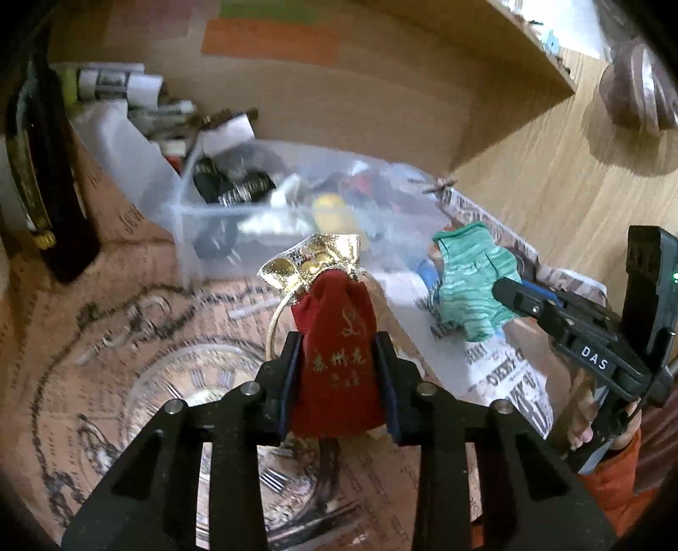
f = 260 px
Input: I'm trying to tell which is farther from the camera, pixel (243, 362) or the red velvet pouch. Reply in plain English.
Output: pixel (243, 362)
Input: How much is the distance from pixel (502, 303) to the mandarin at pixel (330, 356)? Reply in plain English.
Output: I can't tell, because I don't see any mandarin.
